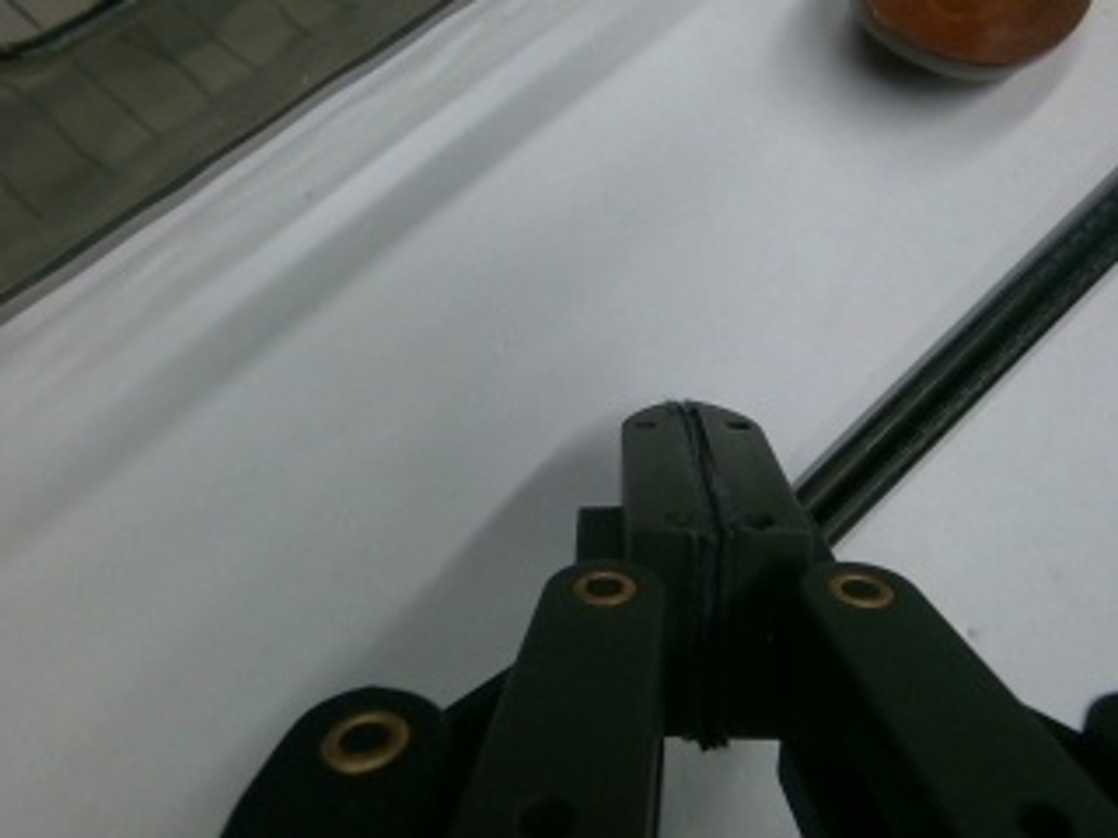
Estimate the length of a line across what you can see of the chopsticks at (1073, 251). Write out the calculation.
Physical size ≈ 1.2 cm
Opposite edges: (1053, 231), (1099, 278)
Size in the image = sqrt((1099 - 1053)^2 + (278 - 231)^2) = 66 px
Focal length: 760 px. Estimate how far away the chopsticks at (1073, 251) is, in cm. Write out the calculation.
Distance = focal length * physical size / size in the image = 760 * 1.2 / 66 = 13.8 cm
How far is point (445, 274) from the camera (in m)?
0.127
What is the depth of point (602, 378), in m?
0.122
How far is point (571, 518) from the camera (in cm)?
11.5
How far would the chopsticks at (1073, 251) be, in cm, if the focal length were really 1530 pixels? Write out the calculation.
Distance = focal length * physical size / size in the image = 1530 * 1.2 / 66 = 27.8 cm
